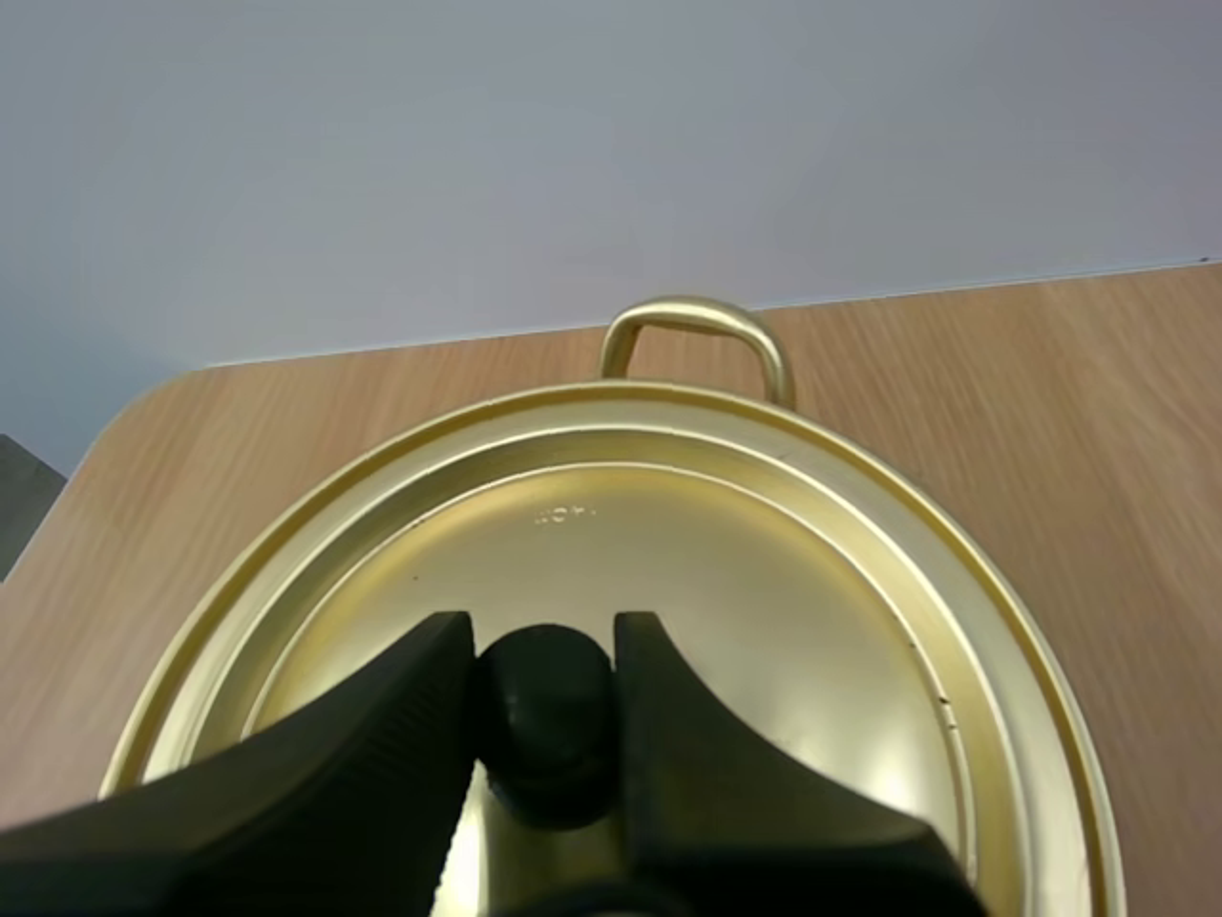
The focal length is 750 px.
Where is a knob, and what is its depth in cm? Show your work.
Location: (548, 738)
Edges: (545, 625), (545, 830)
Apparent span = 830 - 625 = 205 px
True span ≈ 3.0 cm
Distance from the camera = focal length * true span / apparent span = 750 * 3.0 / 205 = 11.0 cm
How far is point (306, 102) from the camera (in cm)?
25.1
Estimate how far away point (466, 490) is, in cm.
17.8
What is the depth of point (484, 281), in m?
0.314
